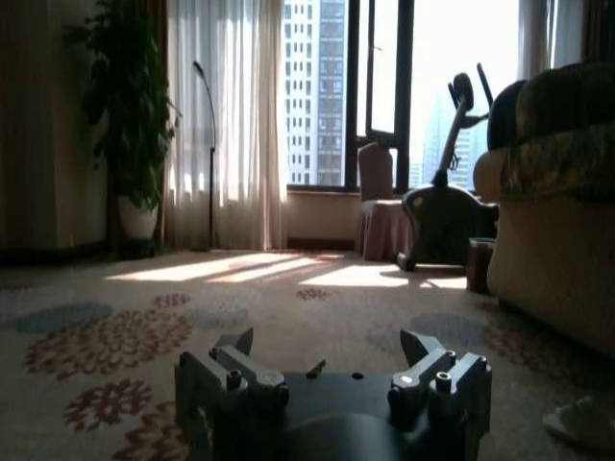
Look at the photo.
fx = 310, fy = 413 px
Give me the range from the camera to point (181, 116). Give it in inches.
129.1 in
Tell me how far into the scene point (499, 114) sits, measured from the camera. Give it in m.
1.724 m
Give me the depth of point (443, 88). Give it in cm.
357.0 cm
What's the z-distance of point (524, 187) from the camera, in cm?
133.7 cm
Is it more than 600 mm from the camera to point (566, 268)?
yes
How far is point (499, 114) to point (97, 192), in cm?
309.0 cm
